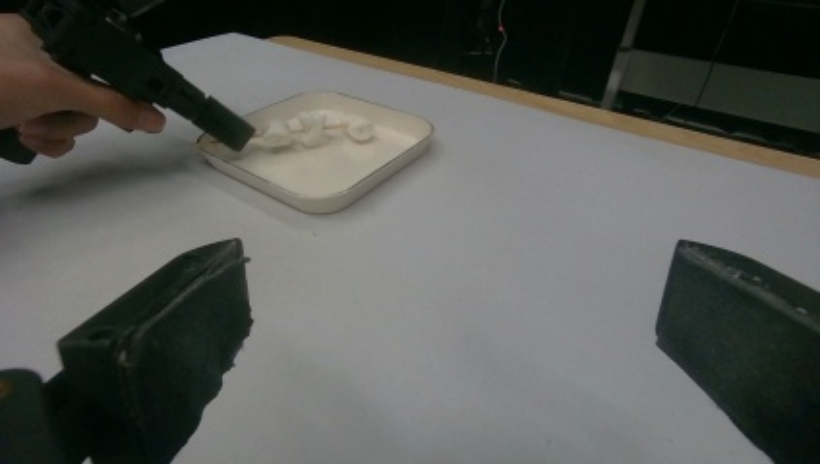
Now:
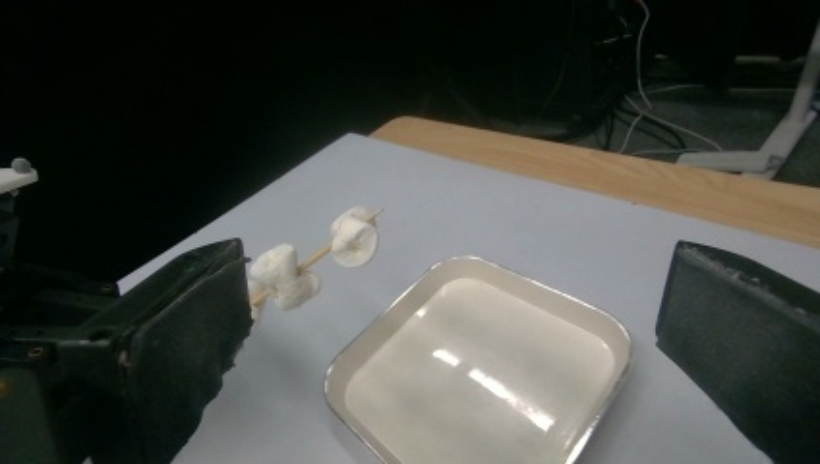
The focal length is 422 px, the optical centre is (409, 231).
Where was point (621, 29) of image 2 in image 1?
[484, 46]
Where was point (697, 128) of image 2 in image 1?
hidden
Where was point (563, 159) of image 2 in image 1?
[415, 72]
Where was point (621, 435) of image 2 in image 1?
[420, 175]
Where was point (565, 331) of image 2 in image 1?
[395, 135]
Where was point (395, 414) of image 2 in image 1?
[259, 167]
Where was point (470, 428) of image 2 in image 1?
[318, 172]
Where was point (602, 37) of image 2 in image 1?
[469, 48]
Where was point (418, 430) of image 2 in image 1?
[277, 173]
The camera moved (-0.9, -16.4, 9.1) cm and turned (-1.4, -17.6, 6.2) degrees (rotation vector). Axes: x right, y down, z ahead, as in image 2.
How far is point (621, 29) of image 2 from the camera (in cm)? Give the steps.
Same point in image 1: (484, 46)
Lens distortion: small
Corrected for the turn = (484, 46) rotated by (1.4, 17.6, -6.2) degrees = (607, -2)
Disparity in y = -2 - 29 = -31 px
Pixels from centre = -2 - 231 = -233 px
Depth = (focal length * move down - pixels from centre * move ahead) / disparity = (422 * (-16.4) - (-233) * 9.1) / (-31) = (-6920.8 - (-2120.3)) / (-31) = -4800.5 / (-31) = 154.9 cm
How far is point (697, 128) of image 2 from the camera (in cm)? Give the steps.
Same point in image 1: hidden, so can't triangulate
Depth by eye ~ 145.3 cm
